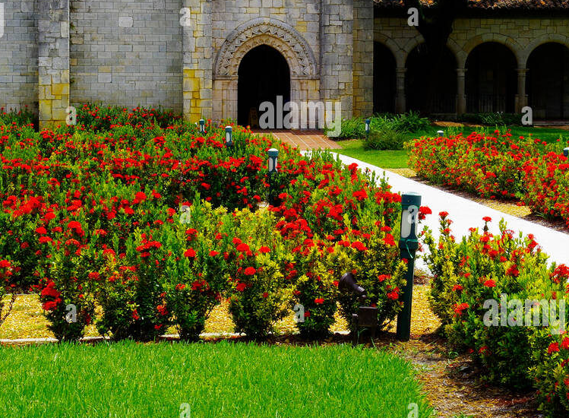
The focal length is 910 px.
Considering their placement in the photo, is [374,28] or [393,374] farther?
[374,28]

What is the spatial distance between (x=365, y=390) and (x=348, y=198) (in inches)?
151

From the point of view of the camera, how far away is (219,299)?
6803 mm

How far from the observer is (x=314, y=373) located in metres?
5.62

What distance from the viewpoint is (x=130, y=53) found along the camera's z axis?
24.3 m

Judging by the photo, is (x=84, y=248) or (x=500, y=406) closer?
(x=500, y=406)

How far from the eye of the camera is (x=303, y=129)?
24.3 metres

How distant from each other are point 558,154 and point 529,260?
7367 mm

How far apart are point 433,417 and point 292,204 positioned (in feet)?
15.6

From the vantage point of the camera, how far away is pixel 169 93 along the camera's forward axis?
24.4 meters

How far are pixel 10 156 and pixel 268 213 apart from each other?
5.88 meters

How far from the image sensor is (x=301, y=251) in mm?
6958

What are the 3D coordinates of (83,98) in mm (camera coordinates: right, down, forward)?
(-5396, -2966, 24255)

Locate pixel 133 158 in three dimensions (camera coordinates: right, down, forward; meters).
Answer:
(-1.96, -0.66, 11.74)

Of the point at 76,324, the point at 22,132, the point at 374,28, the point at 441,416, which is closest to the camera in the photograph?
the point at 441,416

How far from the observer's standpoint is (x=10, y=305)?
7316mm

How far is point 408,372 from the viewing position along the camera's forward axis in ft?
19.1

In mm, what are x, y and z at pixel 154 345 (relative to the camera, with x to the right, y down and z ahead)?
(-895, 936, 6338)

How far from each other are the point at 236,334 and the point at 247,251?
69 centimetres

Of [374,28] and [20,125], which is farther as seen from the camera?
[374,28]

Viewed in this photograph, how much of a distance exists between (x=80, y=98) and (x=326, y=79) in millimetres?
6605

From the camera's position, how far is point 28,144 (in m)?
14.5

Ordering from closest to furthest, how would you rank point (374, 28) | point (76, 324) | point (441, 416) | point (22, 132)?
1. point (441, 416)
2. point (76, 324)
3. point (22, 132)
4. point (374, 28)
